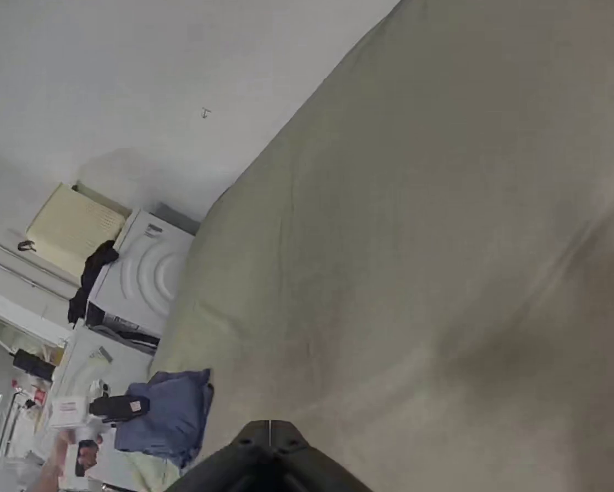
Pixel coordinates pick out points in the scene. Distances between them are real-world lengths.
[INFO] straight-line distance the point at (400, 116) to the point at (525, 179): 23 cm
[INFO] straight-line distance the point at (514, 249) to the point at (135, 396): 65 cm
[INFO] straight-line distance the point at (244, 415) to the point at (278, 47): 106 cm
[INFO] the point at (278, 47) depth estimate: 93 cm
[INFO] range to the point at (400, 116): 39 cm
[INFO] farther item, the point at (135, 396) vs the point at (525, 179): the point at (135, 396)
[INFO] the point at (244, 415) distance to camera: 34 cm
